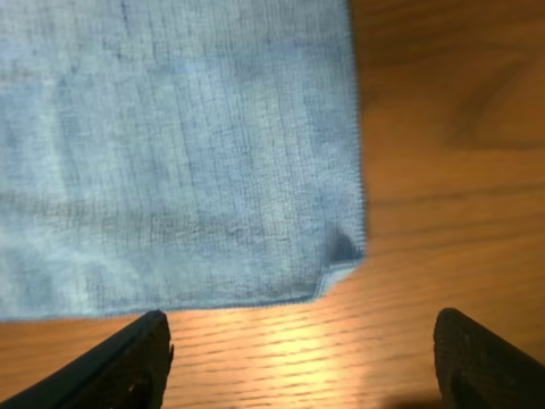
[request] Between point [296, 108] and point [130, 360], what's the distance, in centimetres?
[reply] 16.6 cm
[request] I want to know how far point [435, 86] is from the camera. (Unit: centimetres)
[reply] 19.6 cm
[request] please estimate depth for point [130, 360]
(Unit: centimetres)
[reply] 7.6 cm
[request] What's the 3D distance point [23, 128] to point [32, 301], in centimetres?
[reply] 11.5 cm
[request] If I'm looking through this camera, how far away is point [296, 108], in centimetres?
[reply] 21.0 cm
